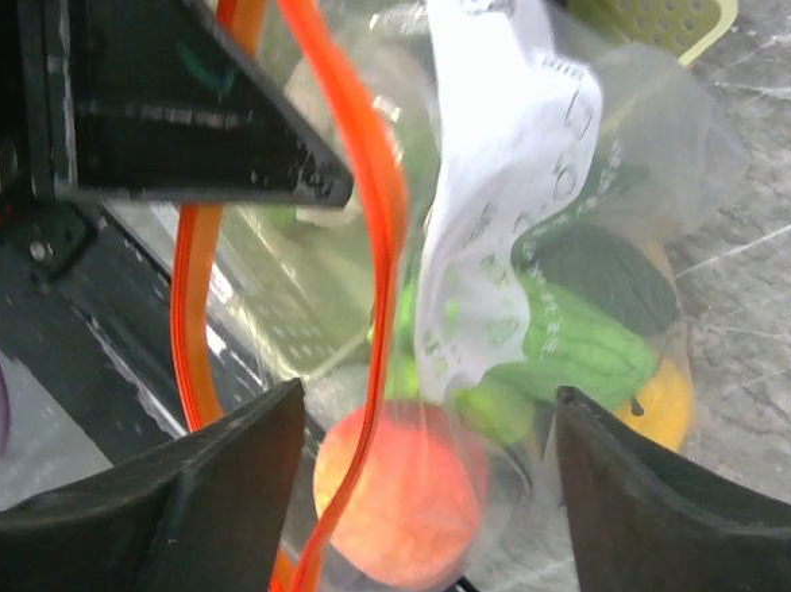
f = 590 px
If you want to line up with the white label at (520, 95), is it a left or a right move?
Right.

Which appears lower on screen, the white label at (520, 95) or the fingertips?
The fingertips.

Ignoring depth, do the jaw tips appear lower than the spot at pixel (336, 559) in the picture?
No.

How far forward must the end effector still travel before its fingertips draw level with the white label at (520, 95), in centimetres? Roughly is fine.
Around 5 centimetres.

